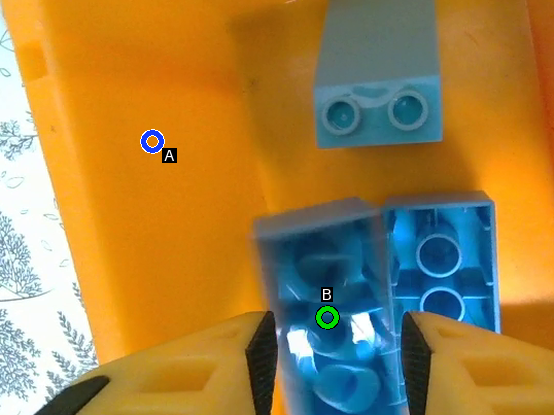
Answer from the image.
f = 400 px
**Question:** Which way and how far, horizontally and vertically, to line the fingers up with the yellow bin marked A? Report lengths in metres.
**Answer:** Move 0.044 m to the left and 0.040 m up to align with the yellow bin marked A.

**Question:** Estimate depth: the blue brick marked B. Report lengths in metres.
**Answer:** Maybe 0.101 m.

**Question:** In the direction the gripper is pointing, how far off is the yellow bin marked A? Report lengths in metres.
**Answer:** Still 0.020 m.

